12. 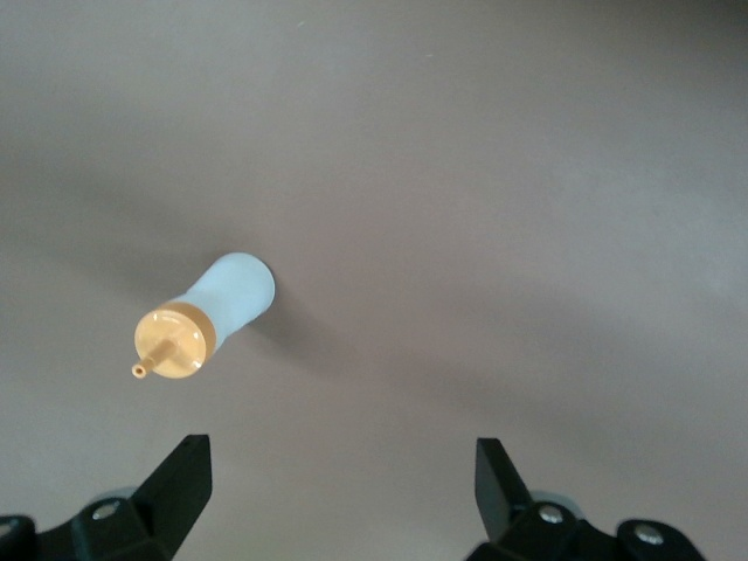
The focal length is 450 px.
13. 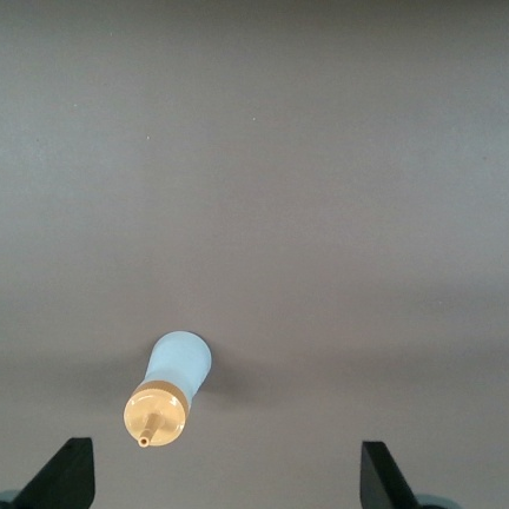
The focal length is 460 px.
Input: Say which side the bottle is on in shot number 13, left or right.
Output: left
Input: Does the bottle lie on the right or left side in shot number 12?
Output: left
